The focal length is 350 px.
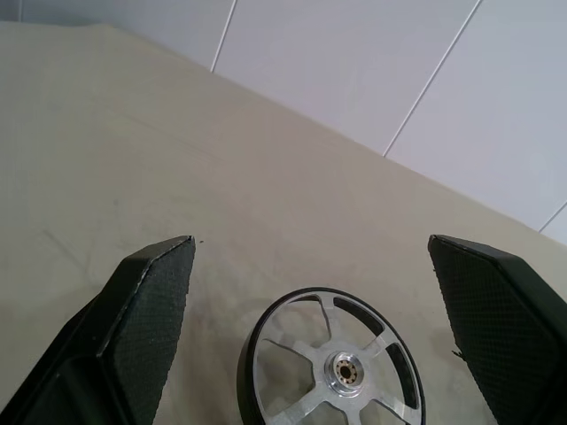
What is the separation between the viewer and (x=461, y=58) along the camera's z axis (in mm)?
618

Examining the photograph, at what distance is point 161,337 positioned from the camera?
0.080 meters

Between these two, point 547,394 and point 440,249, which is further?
point 440,249

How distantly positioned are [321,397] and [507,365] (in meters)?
0.077

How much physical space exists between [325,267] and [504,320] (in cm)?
21.2

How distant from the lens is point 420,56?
628mm

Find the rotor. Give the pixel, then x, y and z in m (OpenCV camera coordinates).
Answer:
[331,362], at (0.019, 0.059, 0.139)

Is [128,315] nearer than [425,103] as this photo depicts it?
Yes

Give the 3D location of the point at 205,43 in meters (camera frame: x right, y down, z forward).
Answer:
(-0.151, -0.335, 0.681)

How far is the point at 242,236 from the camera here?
270mm

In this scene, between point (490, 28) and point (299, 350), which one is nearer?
point (299, 350)

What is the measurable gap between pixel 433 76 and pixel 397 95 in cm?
7.0

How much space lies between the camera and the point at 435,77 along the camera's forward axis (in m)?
0.640

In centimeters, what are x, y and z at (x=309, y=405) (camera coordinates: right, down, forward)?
(1.0, 6.9, 12.6)

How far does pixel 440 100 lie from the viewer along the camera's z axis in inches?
25.80

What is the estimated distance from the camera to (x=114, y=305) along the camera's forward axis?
0.065 meters

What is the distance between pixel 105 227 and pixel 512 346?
0.219 metres

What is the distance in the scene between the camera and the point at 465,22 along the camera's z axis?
1.940ft
